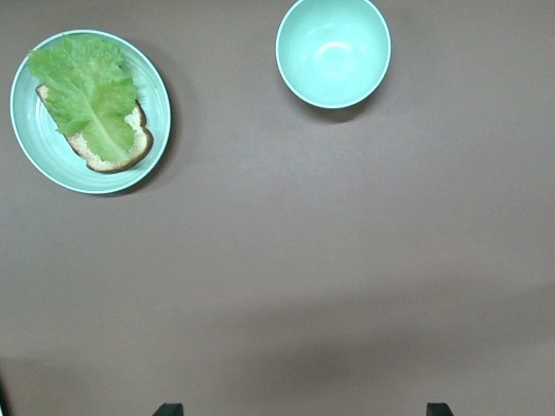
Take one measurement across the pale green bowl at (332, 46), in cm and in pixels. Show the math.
Actual size ≈ 13.5 cm
Edge pixels: (276, 53), (389, 53)
Size in pixels = 389 − 276 = 113 px
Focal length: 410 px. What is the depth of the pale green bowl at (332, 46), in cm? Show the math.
Distance from the camera = focal length × actual size / size in pixels = 410 × 13.5 / 113 = 49.0 cm
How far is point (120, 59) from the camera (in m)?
0.502
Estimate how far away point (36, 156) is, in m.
0.525
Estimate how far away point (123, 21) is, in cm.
52.2
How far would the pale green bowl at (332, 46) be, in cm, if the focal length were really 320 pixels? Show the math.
Distance from the camera = focal length × actual size / size in pixels = 320 × 13.5 / 113 = 38.2 cm
